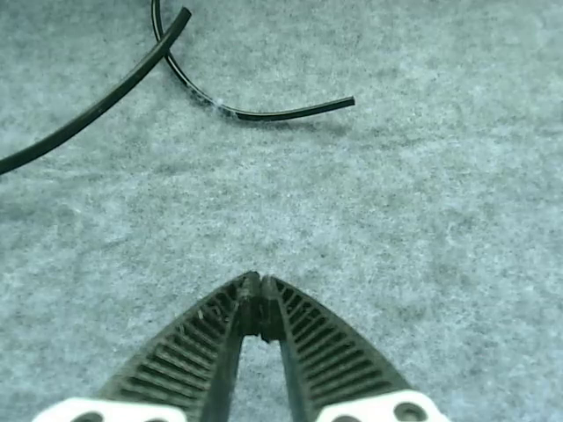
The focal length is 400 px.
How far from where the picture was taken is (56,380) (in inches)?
5.54

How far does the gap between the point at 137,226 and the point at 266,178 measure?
5.6cm

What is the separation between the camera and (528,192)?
162 millimetres

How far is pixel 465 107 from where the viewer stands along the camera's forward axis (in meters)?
0.18

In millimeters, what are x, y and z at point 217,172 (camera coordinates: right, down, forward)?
(-31, -17, 169)

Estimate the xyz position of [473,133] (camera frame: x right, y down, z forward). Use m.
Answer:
(0.079, -0.034, 0.172)

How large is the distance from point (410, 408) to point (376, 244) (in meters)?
0.08

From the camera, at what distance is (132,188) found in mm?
167

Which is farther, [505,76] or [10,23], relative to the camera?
[10,23]

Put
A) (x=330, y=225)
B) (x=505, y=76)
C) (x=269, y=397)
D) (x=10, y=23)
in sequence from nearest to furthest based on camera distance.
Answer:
(x=269, y=397), (x=330, y=225), (x=505, y=76), (x=10, y=23)

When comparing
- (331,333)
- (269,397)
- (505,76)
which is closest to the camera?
(331,333)

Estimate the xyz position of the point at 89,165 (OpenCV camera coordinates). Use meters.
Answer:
(-0.087, -0.020, 0.172)

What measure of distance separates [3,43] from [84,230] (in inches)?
4.61

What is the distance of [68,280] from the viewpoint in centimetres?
15.4

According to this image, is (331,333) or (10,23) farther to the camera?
(10,23)

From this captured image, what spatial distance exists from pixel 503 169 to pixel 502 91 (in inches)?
1.56

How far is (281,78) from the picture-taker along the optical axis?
0.18 meters

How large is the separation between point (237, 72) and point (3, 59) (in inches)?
4.63

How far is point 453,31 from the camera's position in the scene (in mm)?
193

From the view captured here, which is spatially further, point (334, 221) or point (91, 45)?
point (91, 45)

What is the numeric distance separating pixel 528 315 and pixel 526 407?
0.102 feet

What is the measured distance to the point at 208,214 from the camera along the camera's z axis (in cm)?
16.2

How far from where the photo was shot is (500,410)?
0.13 meters
